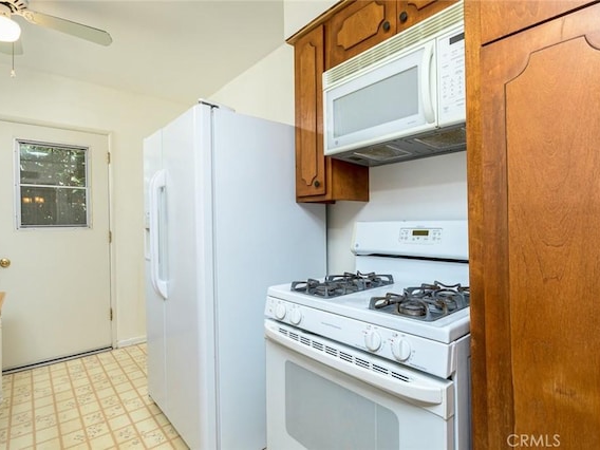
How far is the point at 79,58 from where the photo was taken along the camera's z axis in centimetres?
245

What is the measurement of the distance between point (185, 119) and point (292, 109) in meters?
0.98

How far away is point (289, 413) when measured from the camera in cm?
129

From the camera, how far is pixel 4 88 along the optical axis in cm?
251

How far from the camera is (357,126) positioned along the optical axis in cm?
145

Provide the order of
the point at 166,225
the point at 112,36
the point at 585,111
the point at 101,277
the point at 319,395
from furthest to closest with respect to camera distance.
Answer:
1. the point at 101,277
2. the point at 112,36
3. the point at 166,225
4. the point at 319,395
5. the point at 585,111

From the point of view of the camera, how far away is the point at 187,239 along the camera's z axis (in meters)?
1.59

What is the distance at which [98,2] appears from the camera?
71.9 inches

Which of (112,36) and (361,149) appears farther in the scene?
(112,36)

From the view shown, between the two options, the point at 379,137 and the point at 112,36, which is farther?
the point at 112,36

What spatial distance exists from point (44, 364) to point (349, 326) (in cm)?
298

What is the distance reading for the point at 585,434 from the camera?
0.63 m

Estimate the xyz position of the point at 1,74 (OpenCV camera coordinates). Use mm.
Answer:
(-2311, -1165, 2503)

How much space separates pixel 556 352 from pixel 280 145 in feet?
4.72

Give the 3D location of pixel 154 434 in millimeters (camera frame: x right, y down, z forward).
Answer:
(-821, 1182, 1853)

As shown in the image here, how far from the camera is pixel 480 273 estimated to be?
79cm

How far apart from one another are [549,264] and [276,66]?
2318mm

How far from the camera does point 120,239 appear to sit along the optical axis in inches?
121

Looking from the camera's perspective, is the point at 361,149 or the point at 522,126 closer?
the point at 522,126

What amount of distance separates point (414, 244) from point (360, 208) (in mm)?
460

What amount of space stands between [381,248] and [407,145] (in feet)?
1.66

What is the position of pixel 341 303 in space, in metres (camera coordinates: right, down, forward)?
(0.14, 0.27, 1.14)

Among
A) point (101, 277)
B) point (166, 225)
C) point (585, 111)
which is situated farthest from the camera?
point (101, 277)
